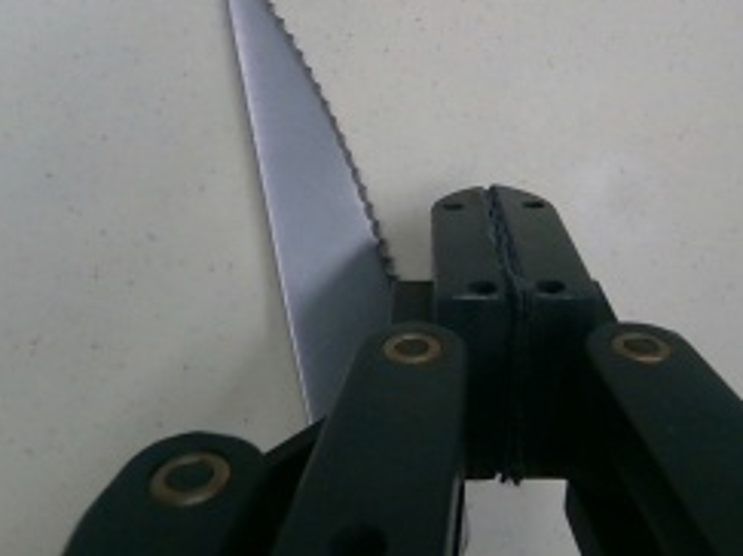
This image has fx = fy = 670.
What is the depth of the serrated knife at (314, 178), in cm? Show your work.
Physical size ≈ 1.4 cm
Edge pixels: (264, 189), (354, 171)
Apparent size = √((354 − 264)² + (189 − 171)²) = 92 px
Distance from the camera = focal length × physical size / apparent size = 670 × 1.4 / 92 = 10.2 cm
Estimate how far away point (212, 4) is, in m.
0.11
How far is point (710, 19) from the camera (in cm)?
14.1
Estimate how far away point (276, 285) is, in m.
0.10
